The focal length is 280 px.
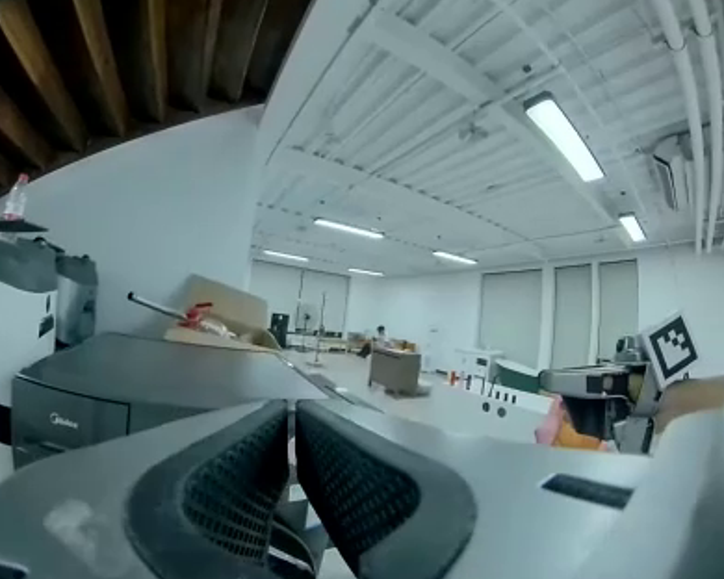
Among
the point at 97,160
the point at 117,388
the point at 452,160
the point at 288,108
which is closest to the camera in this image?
the point at 117,388

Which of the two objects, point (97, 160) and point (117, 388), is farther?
point (97, 160)

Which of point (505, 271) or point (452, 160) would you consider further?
point (505, 271)

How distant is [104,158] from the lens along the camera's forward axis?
1121 mm

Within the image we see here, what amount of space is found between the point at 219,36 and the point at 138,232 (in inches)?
48.81

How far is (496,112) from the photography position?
5.253ft

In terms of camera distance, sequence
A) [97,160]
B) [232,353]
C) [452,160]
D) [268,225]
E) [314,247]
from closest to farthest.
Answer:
[232,353] < [97,160] < [452,160] < [268,225] < [314,247]

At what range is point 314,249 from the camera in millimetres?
5025

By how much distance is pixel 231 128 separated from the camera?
1632 mm

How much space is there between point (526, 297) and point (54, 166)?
656.6 cm

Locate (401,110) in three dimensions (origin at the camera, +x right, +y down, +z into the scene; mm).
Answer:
(363, -1346, 1948)

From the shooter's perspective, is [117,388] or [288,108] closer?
[117,388]

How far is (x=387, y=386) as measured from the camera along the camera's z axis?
4.260m

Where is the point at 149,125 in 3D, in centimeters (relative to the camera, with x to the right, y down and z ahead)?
(-126.3, -103.2, 122.5)

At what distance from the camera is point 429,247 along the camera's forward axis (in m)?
5.009

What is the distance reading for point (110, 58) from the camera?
664mm

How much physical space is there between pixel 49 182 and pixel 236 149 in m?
1.275

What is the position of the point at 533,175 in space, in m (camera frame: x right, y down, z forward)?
(1.803, -1.105, 2.677)

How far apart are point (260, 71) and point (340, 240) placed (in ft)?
11.166

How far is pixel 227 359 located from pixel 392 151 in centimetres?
243.9

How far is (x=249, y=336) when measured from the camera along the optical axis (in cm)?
155.3

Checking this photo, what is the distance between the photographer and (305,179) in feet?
10.248

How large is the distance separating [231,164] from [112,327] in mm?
1341
